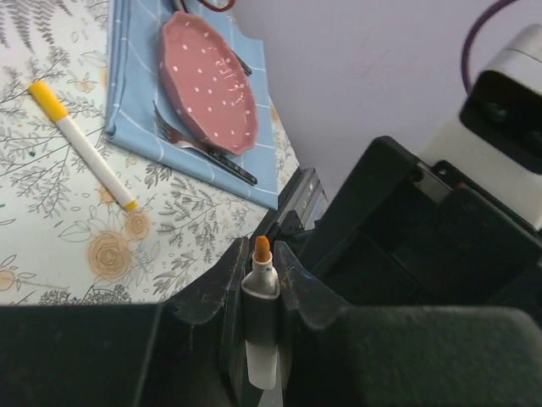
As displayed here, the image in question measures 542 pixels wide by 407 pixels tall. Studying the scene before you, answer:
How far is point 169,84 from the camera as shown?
1.222 ft

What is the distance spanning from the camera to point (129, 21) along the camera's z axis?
352 mm

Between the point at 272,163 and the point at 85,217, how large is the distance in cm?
34.4

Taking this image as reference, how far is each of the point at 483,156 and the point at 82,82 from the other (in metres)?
0.314

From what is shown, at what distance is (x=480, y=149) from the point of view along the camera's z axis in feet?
0.479

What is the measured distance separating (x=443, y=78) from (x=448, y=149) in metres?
0.542

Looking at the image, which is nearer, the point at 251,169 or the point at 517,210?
the point at 517,210

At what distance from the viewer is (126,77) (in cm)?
32.7

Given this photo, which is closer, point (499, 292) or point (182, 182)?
point (499, 292)

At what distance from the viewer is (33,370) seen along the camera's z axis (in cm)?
3.0

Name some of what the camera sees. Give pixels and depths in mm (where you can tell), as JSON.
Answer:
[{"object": "yellow-capped pen", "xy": [83, 146], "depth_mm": 274}, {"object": "fork", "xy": [203, 153], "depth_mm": 411}, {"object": "white pen", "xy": [262, 340]}]

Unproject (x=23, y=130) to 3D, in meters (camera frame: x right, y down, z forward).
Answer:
(-0.178, -0.056, 0.242)

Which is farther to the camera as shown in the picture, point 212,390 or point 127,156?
point 127,156

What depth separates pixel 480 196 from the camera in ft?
0.450

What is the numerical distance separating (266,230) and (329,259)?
0.359 m

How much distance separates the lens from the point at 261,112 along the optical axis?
22.63 inches

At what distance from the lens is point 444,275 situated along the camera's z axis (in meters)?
0.150

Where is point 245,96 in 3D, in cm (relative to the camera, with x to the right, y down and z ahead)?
(-3.1, -17.7, 53.3)
